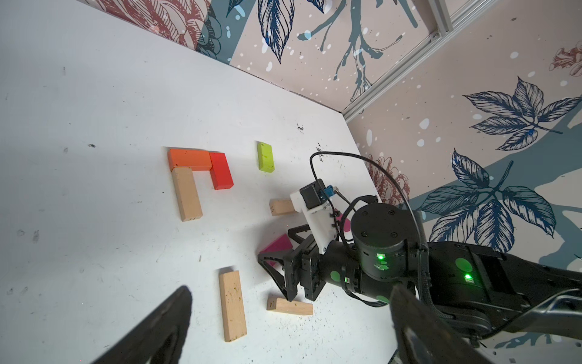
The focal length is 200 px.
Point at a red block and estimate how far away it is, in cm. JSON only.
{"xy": [221, 176], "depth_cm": 34.5}
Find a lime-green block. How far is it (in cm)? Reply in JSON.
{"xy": [263, 148], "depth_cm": 44.4}
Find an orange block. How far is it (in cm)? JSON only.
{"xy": [195, 160], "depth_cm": 32.7}
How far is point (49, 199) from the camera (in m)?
0.215
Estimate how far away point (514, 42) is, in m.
0.552
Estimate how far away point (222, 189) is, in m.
0.353
